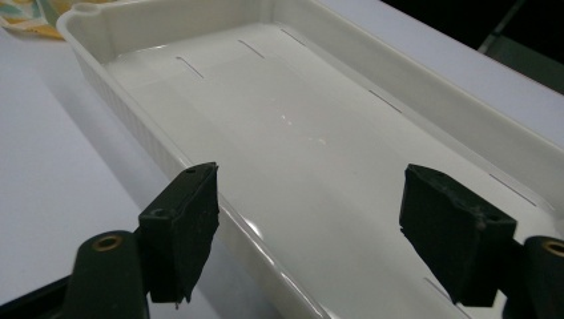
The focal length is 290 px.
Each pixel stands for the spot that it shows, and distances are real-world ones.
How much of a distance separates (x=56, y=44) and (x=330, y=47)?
23.0cm

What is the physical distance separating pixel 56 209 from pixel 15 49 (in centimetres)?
15.0

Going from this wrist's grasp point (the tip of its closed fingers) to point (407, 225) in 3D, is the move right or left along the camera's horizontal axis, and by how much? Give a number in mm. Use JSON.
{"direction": "right", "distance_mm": 34}

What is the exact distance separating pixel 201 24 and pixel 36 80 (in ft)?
0.429

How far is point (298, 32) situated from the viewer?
0.297m

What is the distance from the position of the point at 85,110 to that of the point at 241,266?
0.471 feet

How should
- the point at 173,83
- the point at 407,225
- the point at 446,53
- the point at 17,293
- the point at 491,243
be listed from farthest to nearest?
1. the point at 446,53
2. the point at 173,83
3. the point at 17,293
4. the point at 407,225
5. the point at 491,243

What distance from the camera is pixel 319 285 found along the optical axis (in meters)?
0.141

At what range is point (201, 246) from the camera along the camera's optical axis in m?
0.080

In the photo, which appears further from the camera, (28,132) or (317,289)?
(28,132)

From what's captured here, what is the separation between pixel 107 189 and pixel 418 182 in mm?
150

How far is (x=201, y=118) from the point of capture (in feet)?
0.646

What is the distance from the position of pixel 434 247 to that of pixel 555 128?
12.36 inches

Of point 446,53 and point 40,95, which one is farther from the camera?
point 446,53

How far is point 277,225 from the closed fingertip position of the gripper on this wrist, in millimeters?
54

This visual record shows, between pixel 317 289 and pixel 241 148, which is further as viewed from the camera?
pixel 241 148

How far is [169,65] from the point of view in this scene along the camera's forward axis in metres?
0.227

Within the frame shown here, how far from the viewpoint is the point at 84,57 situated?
0.158m

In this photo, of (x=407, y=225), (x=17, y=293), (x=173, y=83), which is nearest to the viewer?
(x=407, y=225)

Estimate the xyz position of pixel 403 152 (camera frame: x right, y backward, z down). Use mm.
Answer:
(90, -213, -5)

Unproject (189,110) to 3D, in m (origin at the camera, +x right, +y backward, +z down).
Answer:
(-0.064, -0.200, -0.033)

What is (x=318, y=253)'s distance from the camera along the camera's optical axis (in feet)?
0.495

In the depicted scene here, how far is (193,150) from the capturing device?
0.179 metres

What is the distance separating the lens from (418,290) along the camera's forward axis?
14.7 cm

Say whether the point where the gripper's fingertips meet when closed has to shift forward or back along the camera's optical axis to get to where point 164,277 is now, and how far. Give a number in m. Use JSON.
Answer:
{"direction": "back", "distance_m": 0.046}

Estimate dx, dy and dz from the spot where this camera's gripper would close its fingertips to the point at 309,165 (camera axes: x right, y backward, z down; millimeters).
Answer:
(9, -76, -2)

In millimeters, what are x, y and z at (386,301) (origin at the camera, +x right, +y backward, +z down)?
(51, -141, 70)
